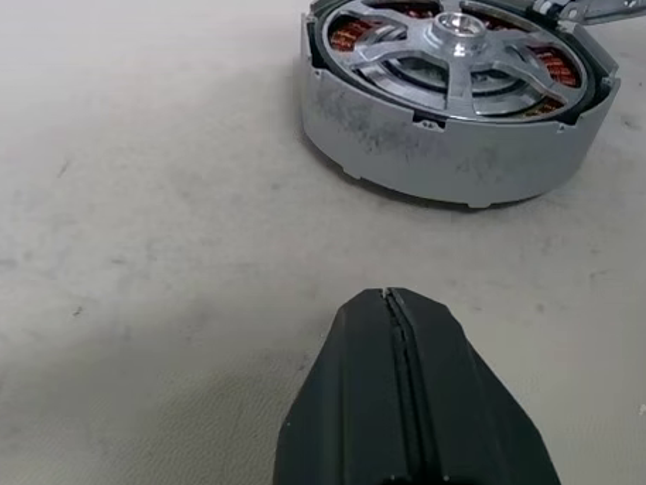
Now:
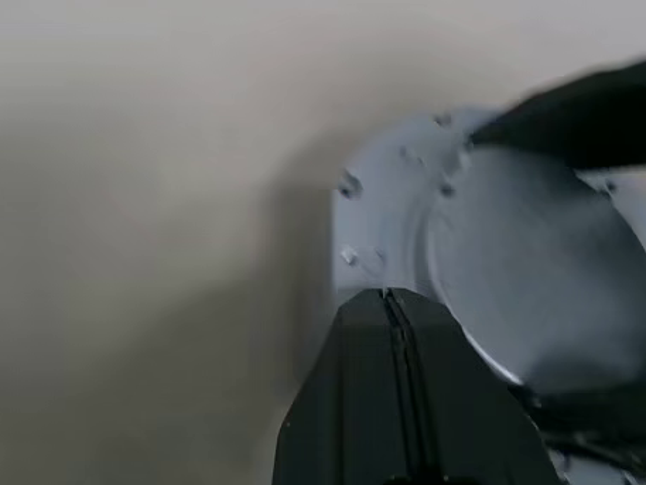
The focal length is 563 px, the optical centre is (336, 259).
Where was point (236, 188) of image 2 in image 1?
[274, 61]
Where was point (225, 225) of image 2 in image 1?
[265, 78]
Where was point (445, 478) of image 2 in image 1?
on the gripper
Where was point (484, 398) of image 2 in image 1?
on the gripper
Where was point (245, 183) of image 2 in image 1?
[280, 59]
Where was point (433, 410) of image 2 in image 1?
on the gripper
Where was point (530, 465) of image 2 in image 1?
on the gripper
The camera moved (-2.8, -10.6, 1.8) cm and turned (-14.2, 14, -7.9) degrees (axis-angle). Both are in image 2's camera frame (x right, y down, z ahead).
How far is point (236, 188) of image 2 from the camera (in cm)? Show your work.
Same point in image 1: (274, 61)
Lens distortion: small
With the camera's turn undone = (274, 61) rotated by (14.2, -14, 7.9) degrees = (154, -152)
Shift in y = -152 - 188 = -340 px
Pixels from centre = -152 - 259 = -411 px
Depth = (focal length * move down - pixels from centre * move ahead) / shift = (563 * (-10.6) - (-411) * 1.8) / (-340) = (-5967.8 - (-739.8)) / (-340) = -5228 / (-340) = 15.4 cm
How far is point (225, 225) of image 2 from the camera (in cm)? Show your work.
Same point in image 1: (265, 78)
Lens distortion: small
With the camera's turn undone = (265, 78) rotated by (14.2, -14, 7.9) degrees = (141, -132)
Shift in y = -132 - 225 = -357 px
Pixels from centre = -132 - 259 = -391 px
Depth = (focal length * move down - pixels from centre * move ahead) / shift = (563 * (-10.6) - (-391) * 1.8) / (-357) = (-5967.8 - (-703.8)) / (-357) = -5264 / (-357) = 14.7 cm
